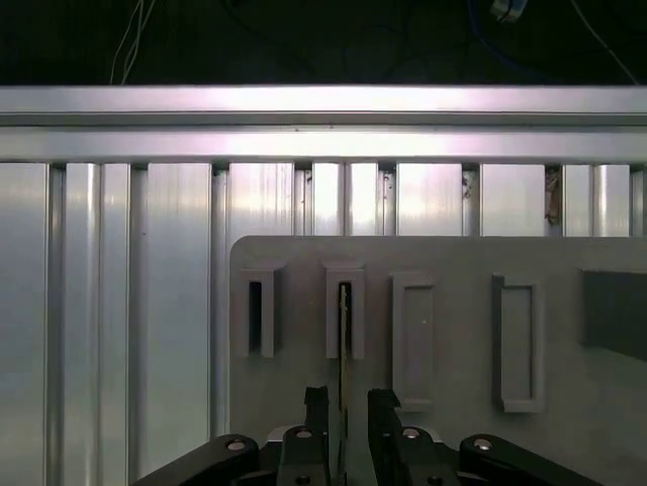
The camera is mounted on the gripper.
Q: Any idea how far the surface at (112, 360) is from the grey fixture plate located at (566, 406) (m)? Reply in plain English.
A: The distance is about 0.214 metres.
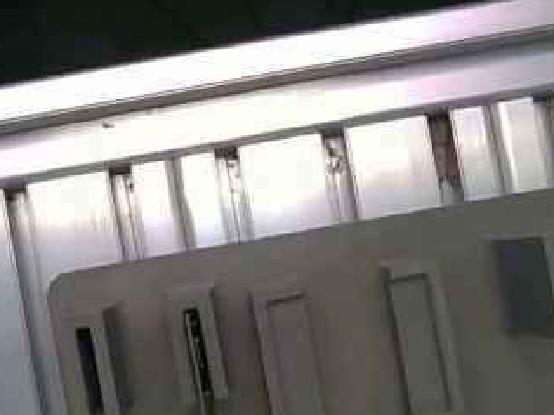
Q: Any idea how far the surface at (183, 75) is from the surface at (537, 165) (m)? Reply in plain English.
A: The distance is about 0.135 metres.
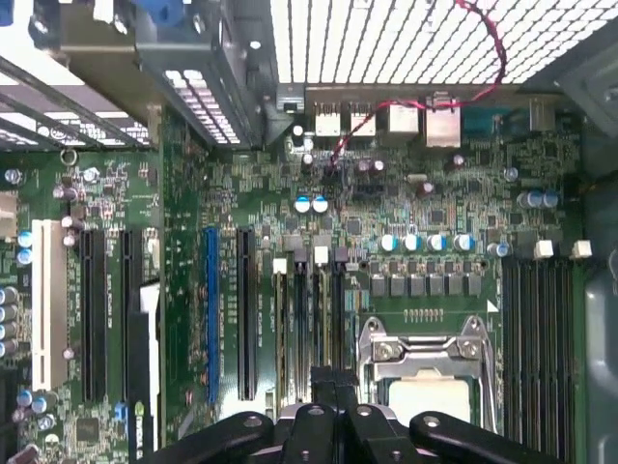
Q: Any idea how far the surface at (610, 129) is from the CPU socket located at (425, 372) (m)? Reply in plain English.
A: The distance is about 0.141 metres.
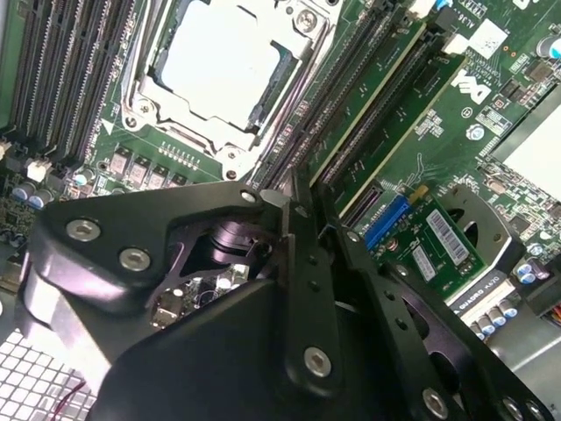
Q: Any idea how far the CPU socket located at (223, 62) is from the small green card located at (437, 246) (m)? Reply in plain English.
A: The distance is about 0.121 metres.
